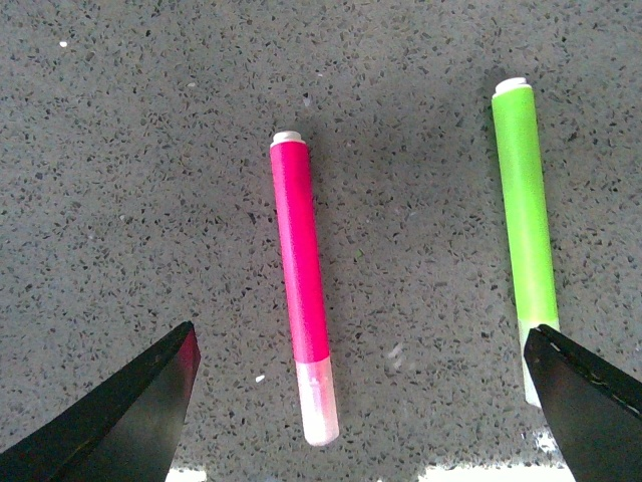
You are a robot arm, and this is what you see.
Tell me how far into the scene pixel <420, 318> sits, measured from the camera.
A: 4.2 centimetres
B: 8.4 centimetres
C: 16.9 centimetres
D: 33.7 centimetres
C
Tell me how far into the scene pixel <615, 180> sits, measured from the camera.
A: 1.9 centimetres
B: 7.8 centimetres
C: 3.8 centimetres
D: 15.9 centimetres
D
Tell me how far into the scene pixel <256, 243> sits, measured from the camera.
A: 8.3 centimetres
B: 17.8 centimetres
B
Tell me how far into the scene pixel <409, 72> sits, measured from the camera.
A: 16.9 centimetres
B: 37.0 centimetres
A
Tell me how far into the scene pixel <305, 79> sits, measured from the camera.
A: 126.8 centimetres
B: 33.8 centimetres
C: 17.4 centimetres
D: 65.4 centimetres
C
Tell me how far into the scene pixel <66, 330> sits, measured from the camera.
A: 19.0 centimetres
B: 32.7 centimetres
A
